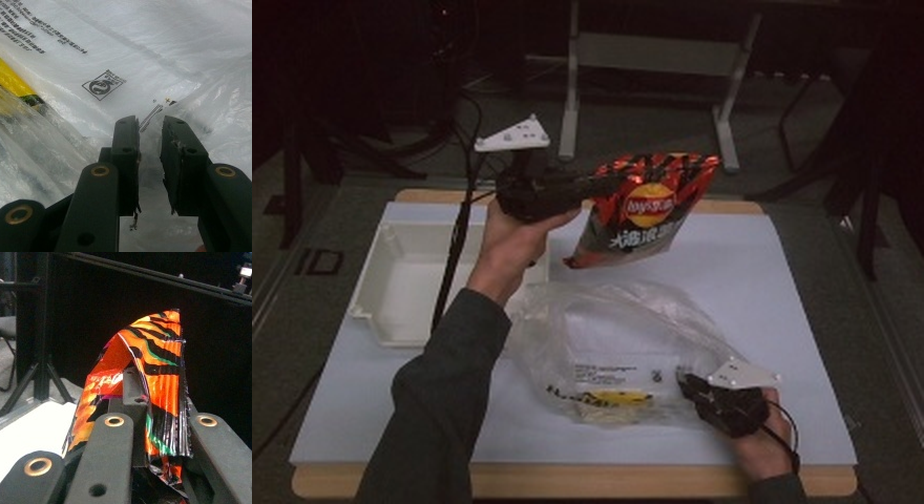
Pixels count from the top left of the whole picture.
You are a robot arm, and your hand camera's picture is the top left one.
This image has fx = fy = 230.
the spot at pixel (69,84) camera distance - 0.127 m
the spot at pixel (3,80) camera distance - 0.135 m
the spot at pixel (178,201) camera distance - 0.077 m
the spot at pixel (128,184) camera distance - 0.076 m
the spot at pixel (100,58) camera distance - 0.156 m
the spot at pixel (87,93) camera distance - 0.126 m
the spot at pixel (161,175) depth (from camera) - 0.100 m
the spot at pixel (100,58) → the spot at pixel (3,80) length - 0.062 m
